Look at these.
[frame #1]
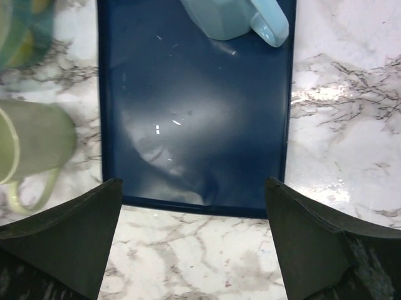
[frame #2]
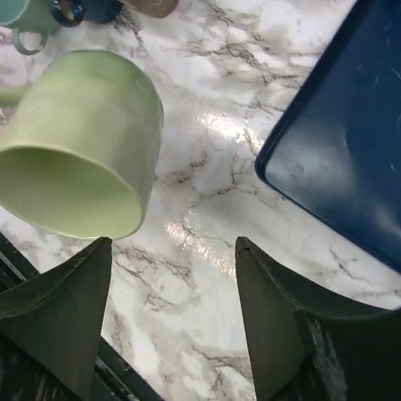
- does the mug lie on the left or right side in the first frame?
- left
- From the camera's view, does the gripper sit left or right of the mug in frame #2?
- right
